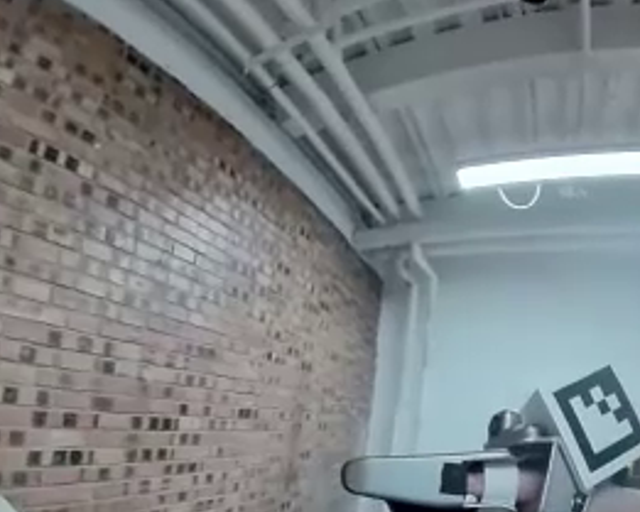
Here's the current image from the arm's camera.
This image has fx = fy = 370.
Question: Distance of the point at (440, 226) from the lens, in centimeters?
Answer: It's roughly 278.2 cm from the lens.

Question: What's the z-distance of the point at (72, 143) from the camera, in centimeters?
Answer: It's 101.1 cm away.

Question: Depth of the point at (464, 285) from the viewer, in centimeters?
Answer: The depth is 312.1 cm.

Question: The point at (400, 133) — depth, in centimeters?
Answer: I'd estimate 268.4 cm.

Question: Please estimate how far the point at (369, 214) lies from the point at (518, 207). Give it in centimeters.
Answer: roughly 109.5 cm

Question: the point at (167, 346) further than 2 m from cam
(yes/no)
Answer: No

